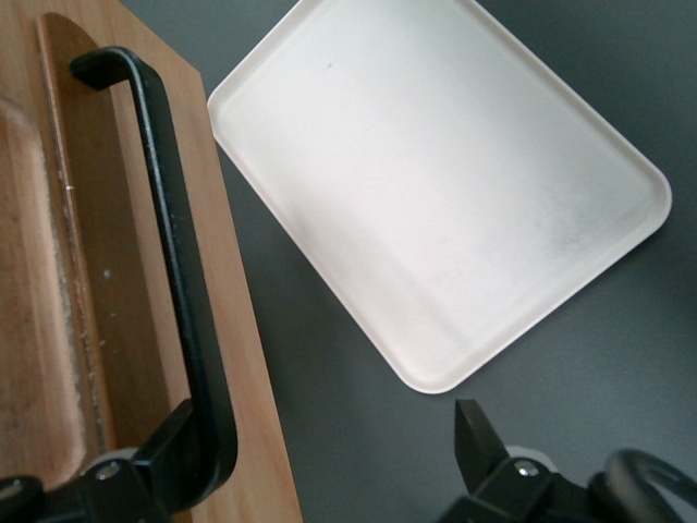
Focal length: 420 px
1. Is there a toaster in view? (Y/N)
N
